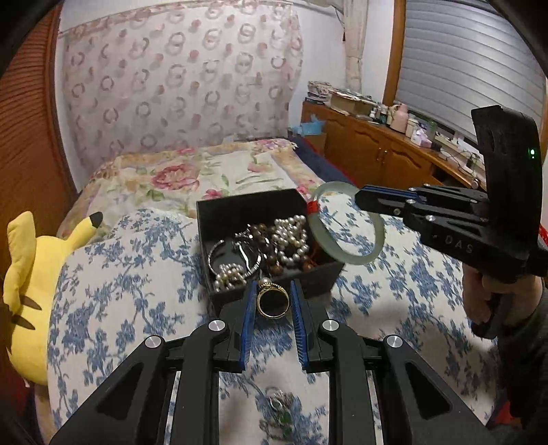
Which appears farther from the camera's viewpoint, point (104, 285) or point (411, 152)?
point (411, 152)

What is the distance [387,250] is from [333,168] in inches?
37.89

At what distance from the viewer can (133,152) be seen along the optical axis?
1.571 meters

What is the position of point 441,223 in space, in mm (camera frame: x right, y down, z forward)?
(104, -6, 100)

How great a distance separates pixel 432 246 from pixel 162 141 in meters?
2.112

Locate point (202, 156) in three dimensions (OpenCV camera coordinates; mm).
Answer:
(-426, -457, 1148)

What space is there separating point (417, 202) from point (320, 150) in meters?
1.901

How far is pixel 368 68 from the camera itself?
1463mm

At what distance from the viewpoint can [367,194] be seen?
0.521 ft

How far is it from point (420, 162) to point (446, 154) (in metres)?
0.380

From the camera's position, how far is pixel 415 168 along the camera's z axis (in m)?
1.106

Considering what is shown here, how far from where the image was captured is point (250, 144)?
4.286 feet

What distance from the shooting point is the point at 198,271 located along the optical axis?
234mm

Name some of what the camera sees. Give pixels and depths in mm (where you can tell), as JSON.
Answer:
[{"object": "yellow plush toy", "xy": [24, 274]}, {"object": "black open box", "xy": [219, 212], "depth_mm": 252}, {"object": "cloth", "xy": [113, 301], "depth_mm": 184}, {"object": "pearl", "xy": [271, 303]}]

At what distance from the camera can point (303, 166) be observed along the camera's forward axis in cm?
113.4

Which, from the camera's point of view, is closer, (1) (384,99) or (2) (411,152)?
(2) (411,152)

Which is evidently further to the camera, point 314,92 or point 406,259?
point 314,92

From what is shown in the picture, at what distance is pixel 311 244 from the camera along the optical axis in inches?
9.93
